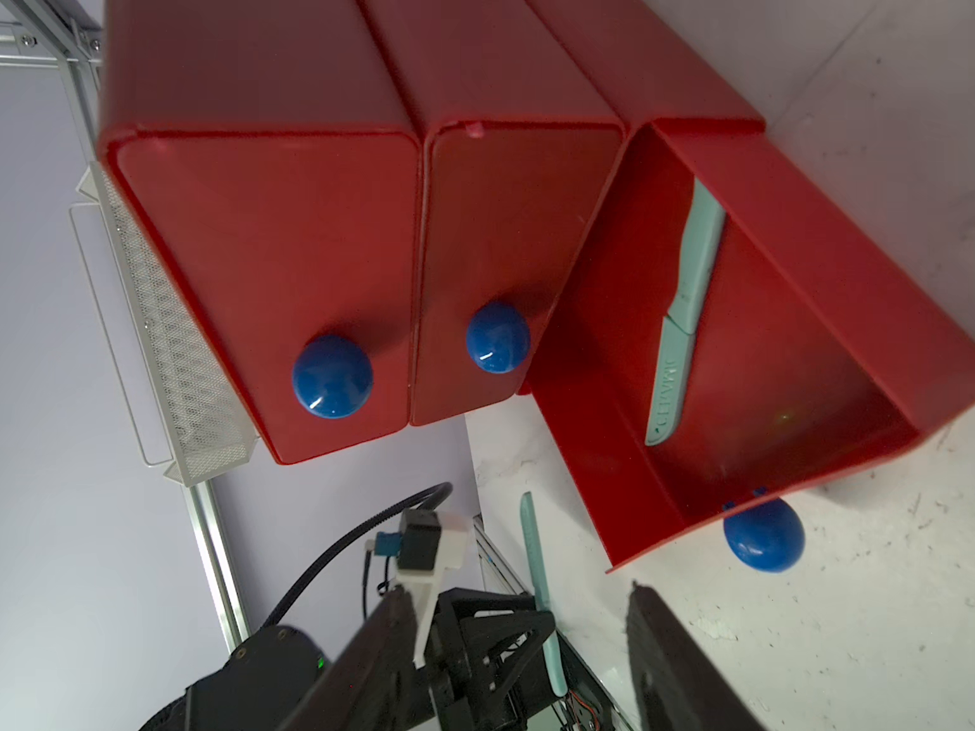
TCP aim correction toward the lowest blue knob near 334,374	Left by 7.1 centimetres, then up by 1.3 centimetres.
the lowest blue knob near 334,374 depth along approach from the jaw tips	8.4 centimetres.
